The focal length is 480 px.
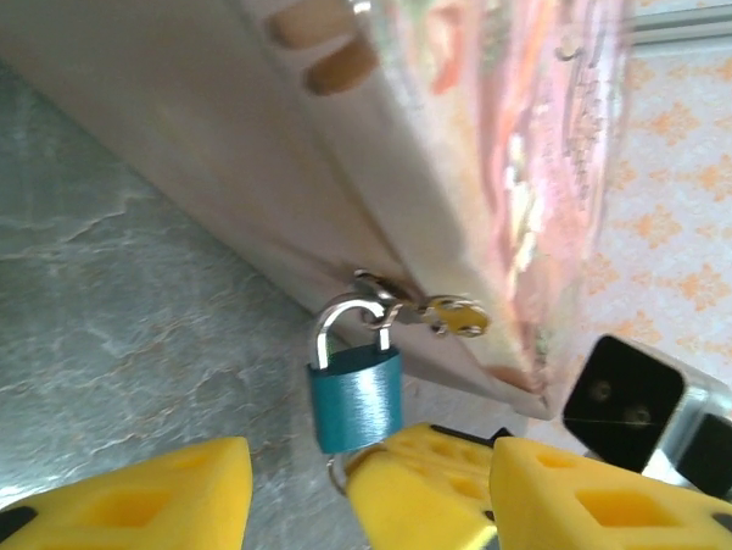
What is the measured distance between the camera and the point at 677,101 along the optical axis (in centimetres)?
64.3

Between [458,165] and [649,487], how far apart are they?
5.6 cm

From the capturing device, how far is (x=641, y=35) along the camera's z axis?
65.9 centimetres

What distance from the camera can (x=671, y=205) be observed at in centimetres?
62.5

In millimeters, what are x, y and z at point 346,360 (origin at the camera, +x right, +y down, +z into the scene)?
(-5, 22, 122)

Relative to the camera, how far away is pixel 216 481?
7.4 centimetres

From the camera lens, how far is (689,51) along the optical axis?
64.3 cm

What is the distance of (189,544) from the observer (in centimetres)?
6.4

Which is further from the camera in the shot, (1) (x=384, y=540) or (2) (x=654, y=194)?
(2) (x=654, y=194)

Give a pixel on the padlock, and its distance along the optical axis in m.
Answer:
(356,401), 0.117 m

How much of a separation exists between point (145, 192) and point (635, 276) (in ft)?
2.153

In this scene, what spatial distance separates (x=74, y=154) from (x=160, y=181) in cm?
1.9

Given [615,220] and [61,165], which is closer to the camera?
[61,165]

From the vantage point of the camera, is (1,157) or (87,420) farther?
(87,420)

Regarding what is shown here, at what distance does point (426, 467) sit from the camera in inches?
5.49

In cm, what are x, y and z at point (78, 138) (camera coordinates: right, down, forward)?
(-6.5, -3.1, 10.7)

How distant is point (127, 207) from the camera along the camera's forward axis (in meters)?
0.119

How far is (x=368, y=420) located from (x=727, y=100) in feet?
2.382
